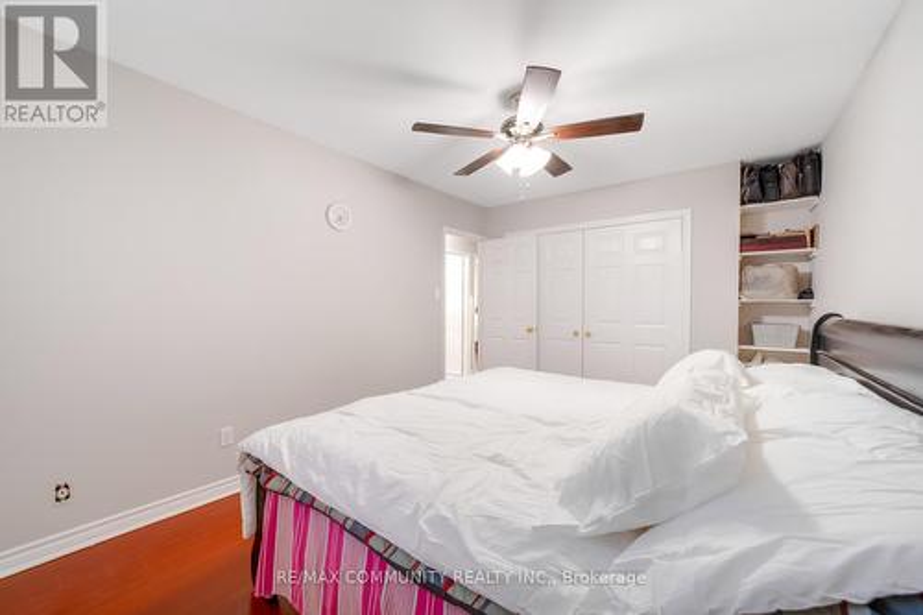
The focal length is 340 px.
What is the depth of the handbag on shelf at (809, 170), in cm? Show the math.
Edges: (810, 149), (812, 195)
Real span: about 35.1 cm
Span in pixels = sqrt((812 - 810)^2 + (195 - 149)^2) = 46 px
Depth = focal length * real span / span in pixels = 340 * 35.1 / 46 = 259.4 cm
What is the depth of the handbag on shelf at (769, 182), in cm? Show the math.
Edges: (768, 164), (770, 201)
Real span: about 30.8 cm
Span in pixels = sqrt((770 - 768)^2 + (201 - 164)^2) = 37 px
Depth = focal length * real span / span in pixels = 340 * 30.8 / 37 = 283.0 cm
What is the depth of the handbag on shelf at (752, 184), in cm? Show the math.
Edges: (750, 164), (750, 203)
Real span: about 33.5 cm
Span in pixels = 203 - 164 = 39 px
Depth = focal length * real span / span in pixels = 340 * 33.5 / 39 = 292.1 cm
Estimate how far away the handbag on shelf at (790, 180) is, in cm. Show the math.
Edges: (788, 161), (790, 199)
Real span: about 30.3 cm
Span in pixels = sqrt((790 - 788)^2 + (199 - 161)^2) = 38 px
Depth = focal length * real span / span in pixels = 340 * 30.3 / 38 = 271.1 cm
